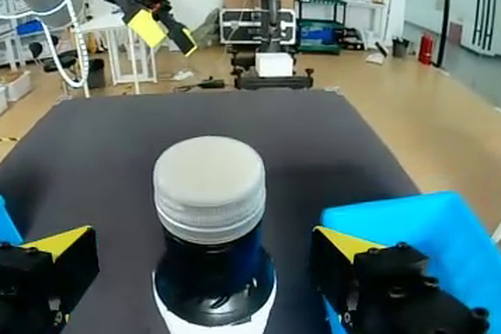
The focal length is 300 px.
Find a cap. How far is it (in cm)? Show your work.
Pixel: (206, 178)
Edges: (155, 190), (264, 190)
Size in the image = 264 - 155 = 109 px
Real size ≈ 3.6 cm
Depth = focal length × real size / size in the image = 300 × 3.6 / 109 = 9.9 cm
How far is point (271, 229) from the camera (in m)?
0.321
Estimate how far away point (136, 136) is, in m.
0.506
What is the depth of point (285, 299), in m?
0.239
